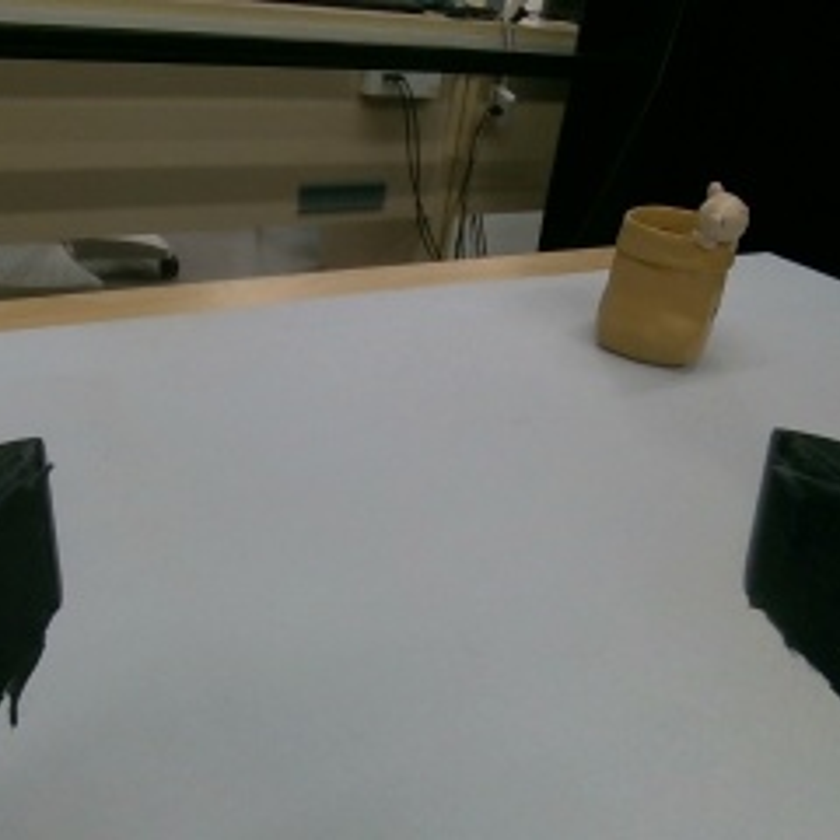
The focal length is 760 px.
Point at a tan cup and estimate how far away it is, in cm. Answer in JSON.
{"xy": [663, 288], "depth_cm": 43.8}
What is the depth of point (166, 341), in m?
0.43
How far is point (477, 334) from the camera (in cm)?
47.9
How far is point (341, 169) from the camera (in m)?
1.61
